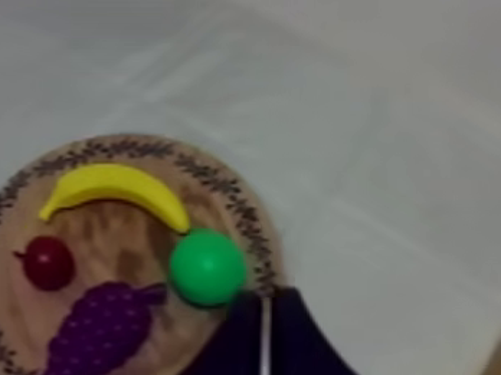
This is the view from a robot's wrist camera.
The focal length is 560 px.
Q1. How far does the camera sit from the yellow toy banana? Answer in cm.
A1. 51.1 centimetres

